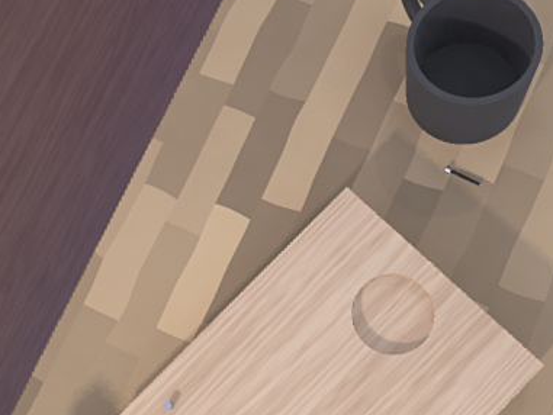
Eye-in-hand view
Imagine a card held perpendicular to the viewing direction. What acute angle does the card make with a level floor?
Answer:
19 degrees
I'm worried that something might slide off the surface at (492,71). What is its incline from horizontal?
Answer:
0 degrees
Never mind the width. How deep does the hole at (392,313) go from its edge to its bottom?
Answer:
0.007 metres
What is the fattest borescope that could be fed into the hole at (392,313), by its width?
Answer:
0.045 metres
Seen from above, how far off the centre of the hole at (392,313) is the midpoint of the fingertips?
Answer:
0.075 metres
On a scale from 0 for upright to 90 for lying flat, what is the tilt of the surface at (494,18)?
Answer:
0 degrees
